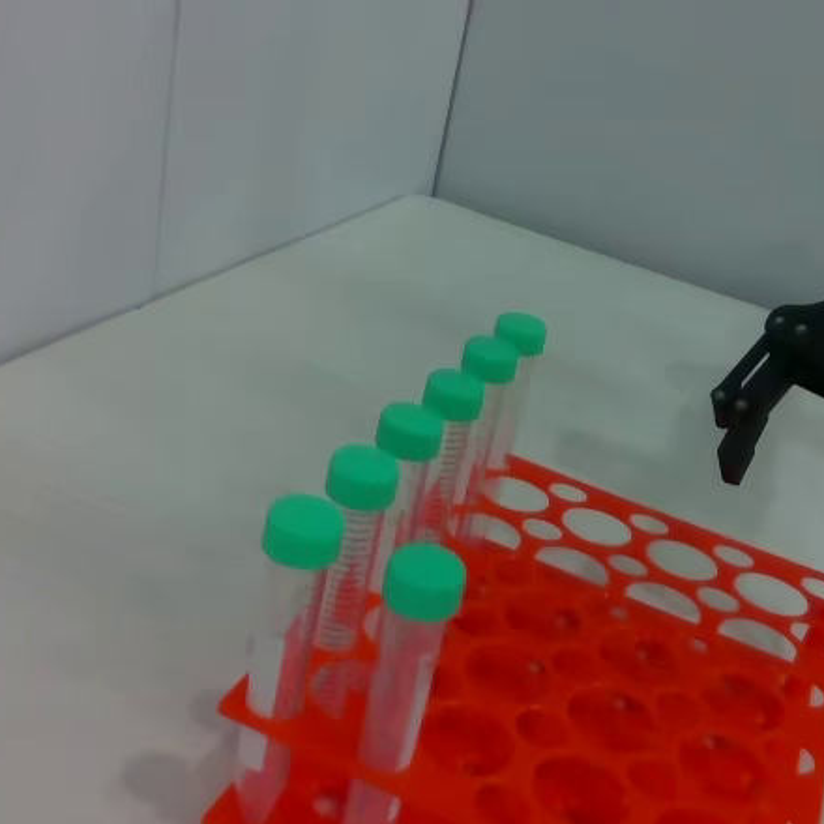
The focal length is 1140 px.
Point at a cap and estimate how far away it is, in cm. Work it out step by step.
Position in the image: (304, 525)
Edge pixels: (264, 524), (341, 539)
Apparent size = sqrt((341 - 264)^2 + (539 - 524)^2) = 78 px
Real size ≈ 2.0 cm
Distance = focal length * real size / apparent size = 1140 * 2.0 / 78 = 29.2 cm
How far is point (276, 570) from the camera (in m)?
0.30
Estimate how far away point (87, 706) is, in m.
0.39
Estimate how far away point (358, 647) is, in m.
0.35
